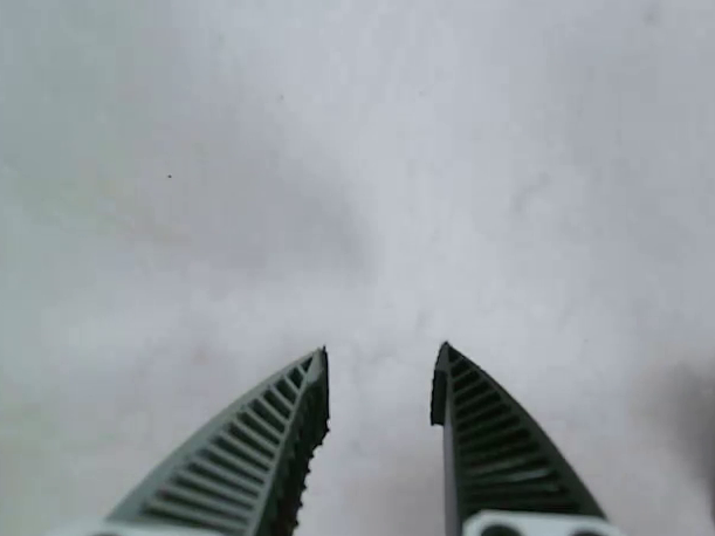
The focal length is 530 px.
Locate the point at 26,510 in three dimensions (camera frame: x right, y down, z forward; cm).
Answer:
(-10.1, 7.4, 16.0)

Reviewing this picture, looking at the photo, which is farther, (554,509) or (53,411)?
(53,411)

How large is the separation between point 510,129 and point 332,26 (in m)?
0.056

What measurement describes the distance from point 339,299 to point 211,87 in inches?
2.67

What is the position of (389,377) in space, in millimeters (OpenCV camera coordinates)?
(9, 33, 160)

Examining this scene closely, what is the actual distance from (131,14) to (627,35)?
132mm

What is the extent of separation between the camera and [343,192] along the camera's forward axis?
14.9 cm

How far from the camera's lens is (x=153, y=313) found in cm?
15.1

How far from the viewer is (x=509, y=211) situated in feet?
0.505

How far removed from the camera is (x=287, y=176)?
147 millimetres

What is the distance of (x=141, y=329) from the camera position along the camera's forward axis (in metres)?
0.152

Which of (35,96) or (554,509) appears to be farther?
(35,96)

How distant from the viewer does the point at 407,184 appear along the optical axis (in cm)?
15.0

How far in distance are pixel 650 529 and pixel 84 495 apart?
17.9cm

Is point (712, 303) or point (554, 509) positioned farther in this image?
point (712, 303)

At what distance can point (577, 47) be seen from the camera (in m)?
0.146

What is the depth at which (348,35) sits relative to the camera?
0.141 meters

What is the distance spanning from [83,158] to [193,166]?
0.096ft

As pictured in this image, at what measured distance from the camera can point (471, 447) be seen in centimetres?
9.5

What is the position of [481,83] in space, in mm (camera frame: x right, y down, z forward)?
(34, -50, 146)

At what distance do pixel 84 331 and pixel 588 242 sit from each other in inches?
5.81
